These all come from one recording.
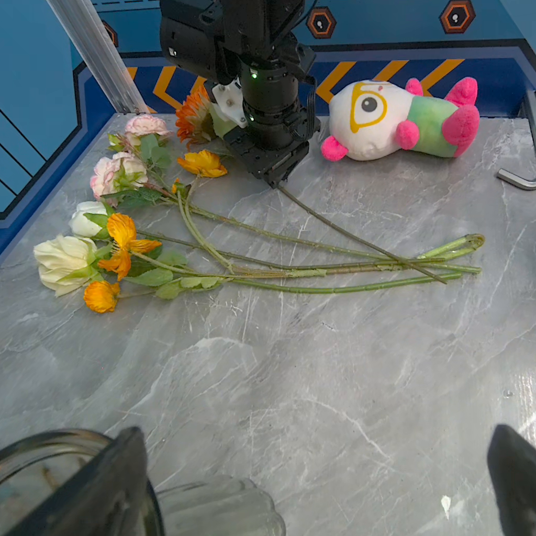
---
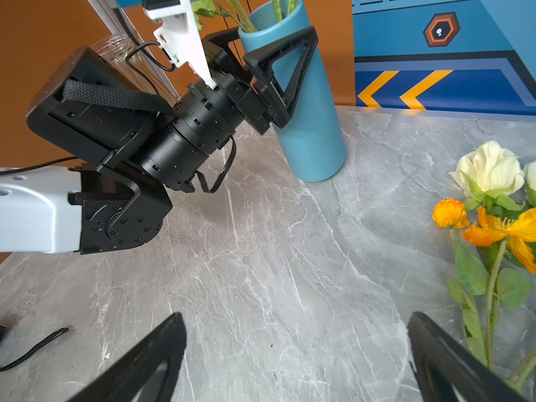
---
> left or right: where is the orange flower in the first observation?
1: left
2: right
1
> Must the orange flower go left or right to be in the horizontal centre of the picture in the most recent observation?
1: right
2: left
2
